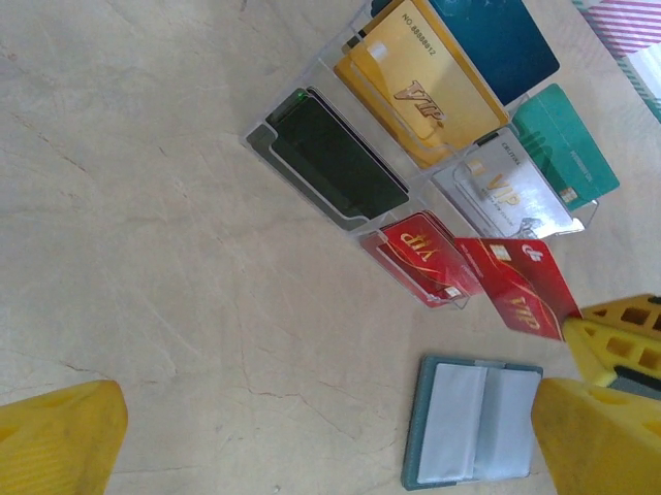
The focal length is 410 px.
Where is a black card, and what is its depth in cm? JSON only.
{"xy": [336, 161], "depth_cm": 23.8}
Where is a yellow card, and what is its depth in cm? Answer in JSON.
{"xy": [423, 87], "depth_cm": 21.9}
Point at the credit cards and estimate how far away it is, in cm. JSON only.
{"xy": [434, 156], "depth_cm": 24.9}
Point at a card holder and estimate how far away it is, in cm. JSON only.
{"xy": [470, 424], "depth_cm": 33.7}
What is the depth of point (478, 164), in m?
0.248
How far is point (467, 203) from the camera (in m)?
0.267
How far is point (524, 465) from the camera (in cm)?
36.9
